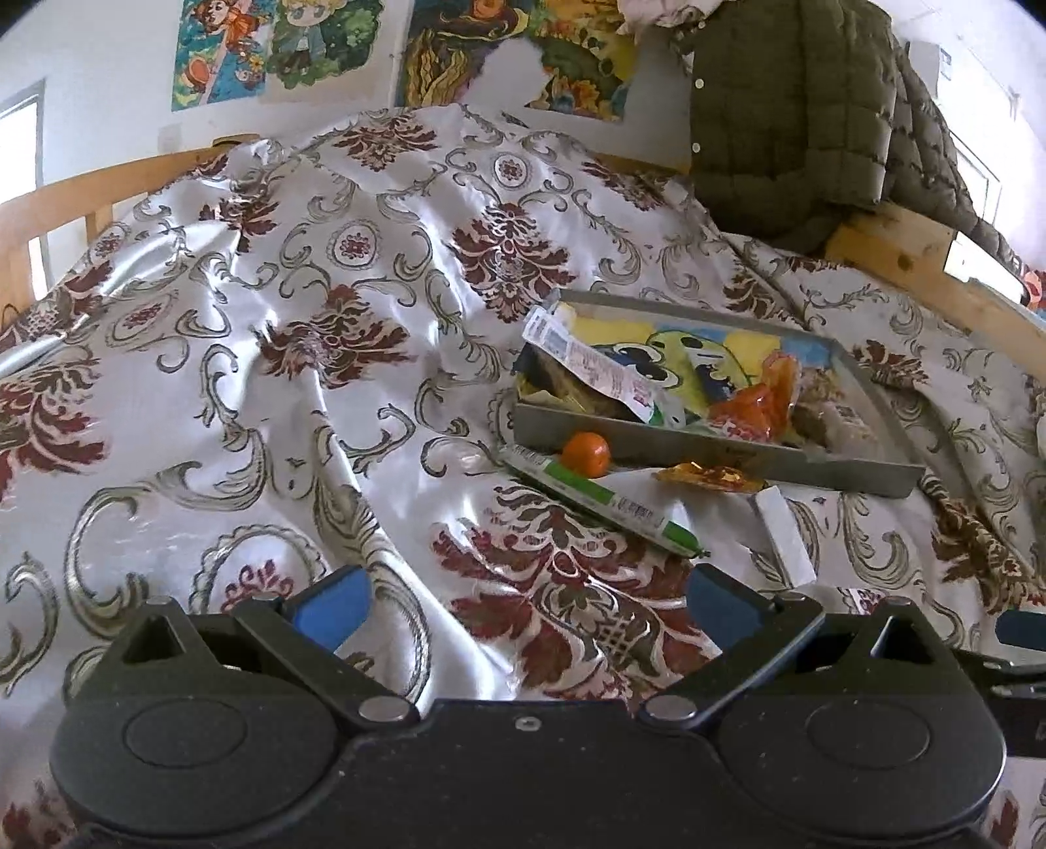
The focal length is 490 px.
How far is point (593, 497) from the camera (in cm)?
29.6
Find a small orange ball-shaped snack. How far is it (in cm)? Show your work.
Pixel: (586, 455)
Endpoints: (565, 445), (609, 462)
Size in the image = sqrt((609 - 565)^2 + (462 - 445)^2) = 47 px
Actual size ≈ 3.2 cm
Distance = focal length * actual size / size in the image = 490 * 3.2 / 47 = 33.4 cm
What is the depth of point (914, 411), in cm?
39.6
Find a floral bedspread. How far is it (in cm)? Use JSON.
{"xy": [263, 387], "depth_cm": 32.2}
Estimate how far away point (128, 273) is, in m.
0.331
